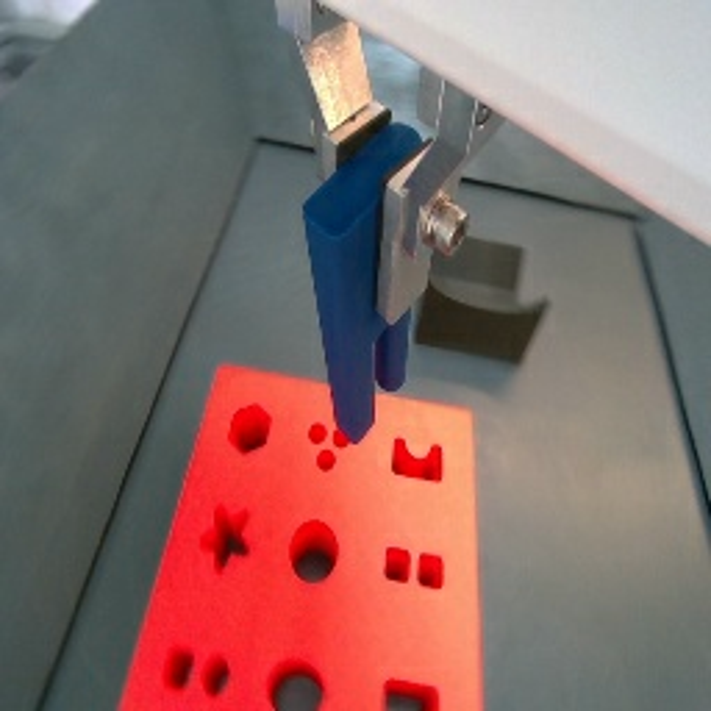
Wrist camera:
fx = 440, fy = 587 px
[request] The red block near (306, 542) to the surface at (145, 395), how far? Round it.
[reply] About 19 centimeters apart.
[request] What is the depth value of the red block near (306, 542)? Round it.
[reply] It's 35 centimeters away.
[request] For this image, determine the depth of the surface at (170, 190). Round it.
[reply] That's 49 centimeters.
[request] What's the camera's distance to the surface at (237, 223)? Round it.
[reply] Somewhere near 55 centimeters.
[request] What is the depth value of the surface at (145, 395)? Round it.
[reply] 41 centimeters from the camera.
